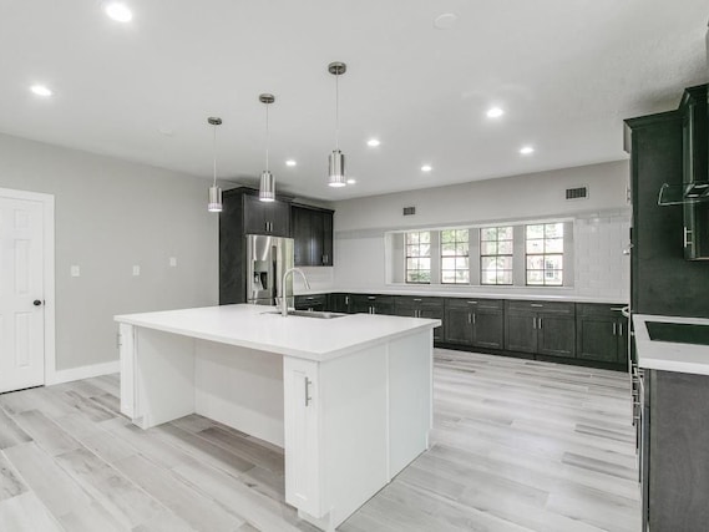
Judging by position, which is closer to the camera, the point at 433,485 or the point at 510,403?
the point at 433,485

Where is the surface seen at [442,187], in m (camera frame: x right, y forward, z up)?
(1.45, 6.30, 1.29)

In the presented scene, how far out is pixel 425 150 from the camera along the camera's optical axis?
435cm

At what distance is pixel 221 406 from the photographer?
3.14 meters

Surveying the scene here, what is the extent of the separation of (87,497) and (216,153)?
11.4 feet

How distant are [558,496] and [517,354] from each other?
3409 millimetres

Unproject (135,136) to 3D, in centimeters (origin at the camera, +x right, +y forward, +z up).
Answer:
(-221, 384, 131)

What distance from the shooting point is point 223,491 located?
7.13 ft

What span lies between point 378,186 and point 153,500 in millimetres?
5145

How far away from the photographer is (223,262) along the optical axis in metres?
5.72

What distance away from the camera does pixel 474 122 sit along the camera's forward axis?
11.6 ft

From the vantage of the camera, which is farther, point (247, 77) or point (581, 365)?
point (581, 365)

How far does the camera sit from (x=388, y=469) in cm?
230

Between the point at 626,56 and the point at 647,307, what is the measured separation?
1.80m

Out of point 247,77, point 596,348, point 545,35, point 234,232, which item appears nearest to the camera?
point 545,35

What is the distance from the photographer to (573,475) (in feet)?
7.79

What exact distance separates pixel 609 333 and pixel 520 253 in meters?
1.74

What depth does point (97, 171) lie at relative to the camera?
4482 mm

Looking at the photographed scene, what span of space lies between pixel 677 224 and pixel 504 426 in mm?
2018

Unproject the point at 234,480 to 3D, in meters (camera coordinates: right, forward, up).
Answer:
(-0.72, 2.29, -1.28)

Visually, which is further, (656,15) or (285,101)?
(285,101)

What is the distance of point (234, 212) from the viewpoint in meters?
5.61

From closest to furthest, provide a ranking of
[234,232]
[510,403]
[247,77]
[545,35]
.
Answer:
[545,35] → [247,77] → [510,403] → [234,232]
